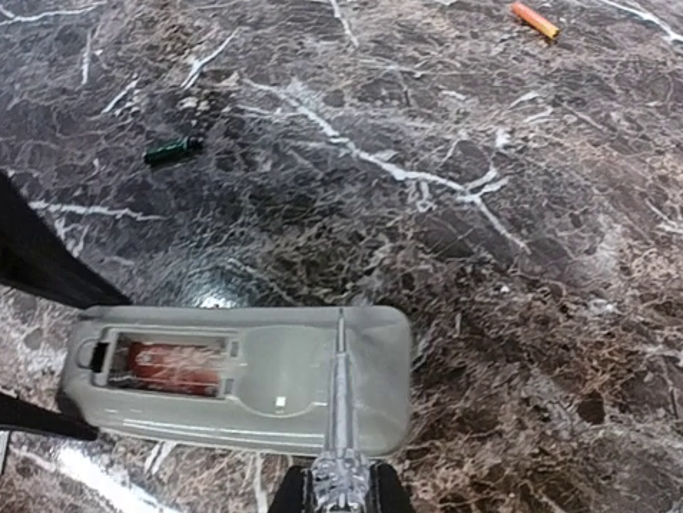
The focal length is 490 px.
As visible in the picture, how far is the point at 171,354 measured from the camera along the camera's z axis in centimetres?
16.2

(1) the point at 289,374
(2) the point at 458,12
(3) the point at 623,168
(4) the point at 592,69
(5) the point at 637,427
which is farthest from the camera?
(2) the point at 458,12

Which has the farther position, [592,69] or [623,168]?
[592,69]

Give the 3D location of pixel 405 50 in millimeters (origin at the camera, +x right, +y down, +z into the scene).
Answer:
(47, -149, 335)

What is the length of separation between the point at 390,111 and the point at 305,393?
22.1 cm

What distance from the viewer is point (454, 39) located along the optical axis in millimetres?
335

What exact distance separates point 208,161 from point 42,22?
34.8cm

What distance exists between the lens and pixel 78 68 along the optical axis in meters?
0.39

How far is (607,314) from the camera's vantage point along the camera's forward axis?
23.7 cm

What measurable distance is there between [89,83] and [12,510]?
0.34m

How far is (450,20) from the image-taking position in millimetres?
345

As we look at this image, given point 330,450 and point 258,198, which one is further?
point 258,198

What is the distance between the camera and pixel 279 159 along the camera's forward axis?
1.007 feet

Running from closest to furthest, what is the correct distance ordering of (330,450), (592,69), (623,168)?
(330,450), (623,168), (592,69)

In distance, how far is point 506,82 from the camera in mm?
311

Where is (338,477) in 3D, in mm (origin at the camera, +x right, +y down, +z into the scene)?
(-1, 43, 89)

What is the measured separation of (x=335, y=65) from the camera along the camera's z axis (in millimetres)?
337

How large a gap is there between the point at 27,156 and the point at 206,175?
0.18 meters

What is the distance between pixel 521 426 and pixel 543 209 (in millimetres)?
123

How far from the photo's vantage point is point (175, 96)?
1.138 ft

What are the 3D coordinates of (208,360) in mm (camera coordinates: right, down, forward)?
(-44, 34, 156)

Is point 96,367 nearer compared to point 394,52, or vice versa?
point 96,367

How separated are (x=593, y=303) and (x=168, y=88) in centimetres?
33.3
